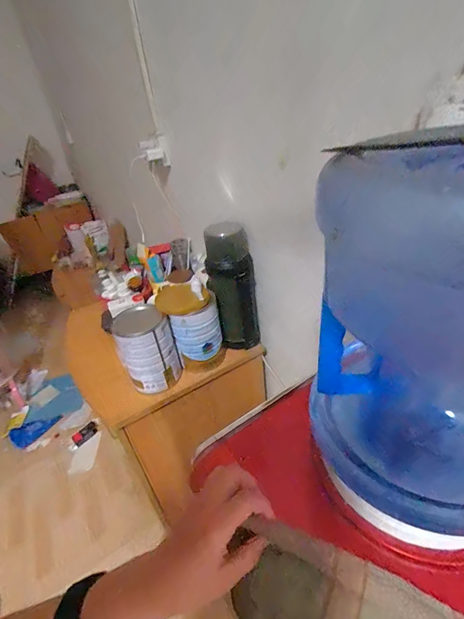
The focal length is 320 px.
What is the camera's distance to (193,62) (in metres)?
0.831

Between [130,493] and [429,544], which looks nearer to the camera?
[429,544]

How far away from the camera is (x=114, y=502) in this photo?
158.3 centimetres

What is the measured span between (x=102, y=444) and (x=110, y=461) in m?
0.098

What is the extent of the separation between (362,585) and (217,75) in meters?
1.084

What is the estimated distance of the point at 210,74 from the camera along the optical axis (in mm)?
888

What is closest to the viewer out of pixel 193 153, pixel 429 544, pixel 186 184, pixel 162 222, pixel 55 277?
pixel 429 544

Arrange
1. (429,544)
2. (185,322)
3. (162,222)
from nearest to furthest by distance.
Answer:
1. (429,544)
2. (185,322)
3. (162,222)

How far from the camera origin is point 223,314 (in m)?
0.791

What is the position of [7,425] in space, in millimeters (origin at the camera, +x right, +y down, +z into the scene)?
(-1281, 660, 1833)

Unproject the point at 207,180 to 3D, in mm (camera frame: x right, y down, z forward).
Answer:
(-105, -545, 1363)

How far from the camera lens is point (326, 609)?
0.829 ft

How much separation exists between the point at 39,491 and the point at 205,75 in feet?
6.282

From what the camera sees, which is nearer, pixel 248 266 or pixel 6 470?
pixel 248 266

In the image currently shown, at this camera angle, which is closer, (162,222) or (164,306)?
(164,306)

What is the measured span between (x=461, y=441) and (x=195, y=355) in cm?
62.1

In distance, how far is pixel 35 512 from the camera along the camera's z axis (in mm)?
1557

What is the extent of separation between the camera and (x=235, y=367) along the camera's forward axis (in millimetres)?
869

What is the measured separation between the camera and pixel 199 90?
0.933m

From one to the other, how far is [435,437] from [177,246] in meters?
0.970

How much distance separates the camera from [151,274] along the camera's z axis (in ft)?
3.712

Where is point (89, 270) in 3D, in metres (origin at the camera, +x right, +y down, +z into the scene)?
(-1.035, -0.282, 2.344)

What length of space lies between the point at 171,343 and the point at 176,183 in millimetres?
819
